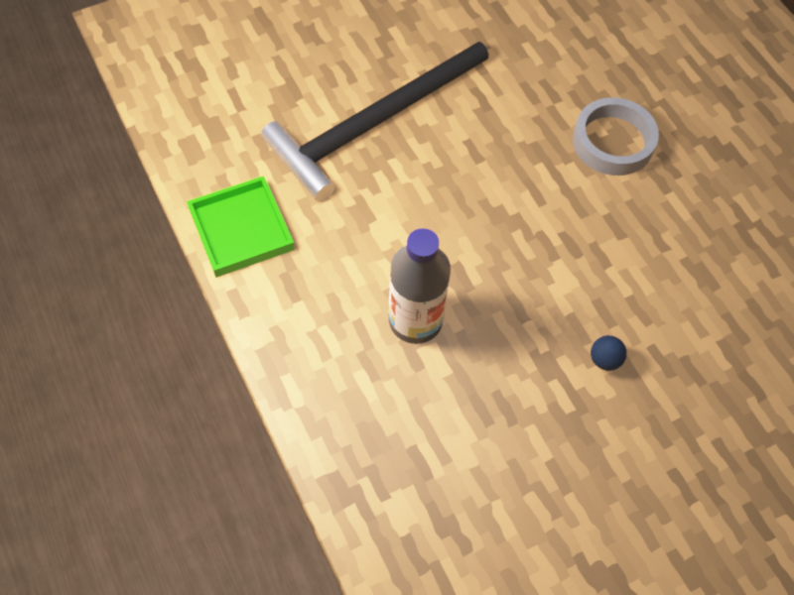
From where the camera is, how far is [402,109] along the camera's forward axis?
113.8 cm

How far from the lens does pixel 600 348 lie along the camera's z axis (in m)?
0.974

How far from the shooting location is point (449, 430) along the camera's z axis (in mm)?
963

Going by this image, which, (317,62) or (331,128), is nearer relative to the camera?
(331,128)

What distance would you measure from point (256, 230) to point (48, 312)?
1.149 metres

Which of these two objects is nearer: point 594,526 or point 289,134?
point 594,526

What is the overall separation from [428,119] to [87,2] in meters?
1.650

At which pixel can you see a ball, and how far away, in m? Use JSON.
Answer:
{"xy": [608, 353], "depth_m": 0.969}

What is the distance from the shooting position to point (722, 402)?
98.5cm

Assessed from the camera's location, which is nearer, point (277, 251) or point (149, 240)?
point (277, 251)

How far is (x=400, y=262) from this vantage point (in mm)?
904

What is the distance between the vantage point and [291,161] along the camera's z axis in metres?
1.084

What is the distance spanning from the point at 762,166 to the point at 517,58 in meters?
0.325

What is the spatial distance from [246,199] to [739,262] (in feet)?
1.839

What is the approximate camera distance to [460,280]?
1044 mm

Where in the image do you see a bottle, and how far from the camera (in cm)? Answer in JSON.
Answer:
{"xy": [418, 288], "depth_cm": 90.3}

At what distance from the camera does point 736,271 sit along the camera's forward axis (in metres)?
1.058

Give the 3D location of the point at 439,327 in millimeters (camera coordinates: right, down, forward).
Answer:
(44, 32, 1001)

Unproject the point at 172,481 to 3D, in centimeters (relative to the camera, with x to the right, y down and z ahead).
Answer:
(-44.5, 36.4, 187.8)
